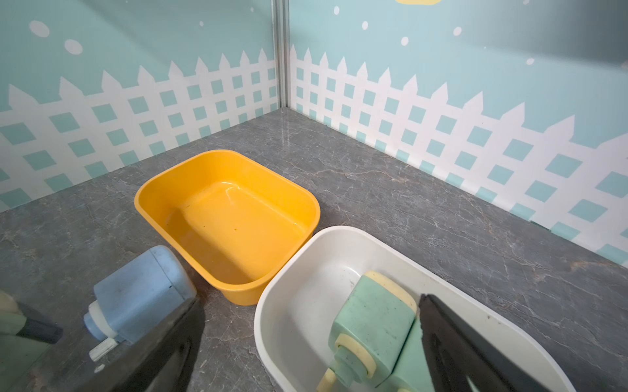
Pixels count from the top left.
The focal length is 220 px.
The yellow box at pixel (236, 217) lies to the gripper's left.
The forward distance from the fingertips along the tool axis to the yellow box is 24.0 centimeters.
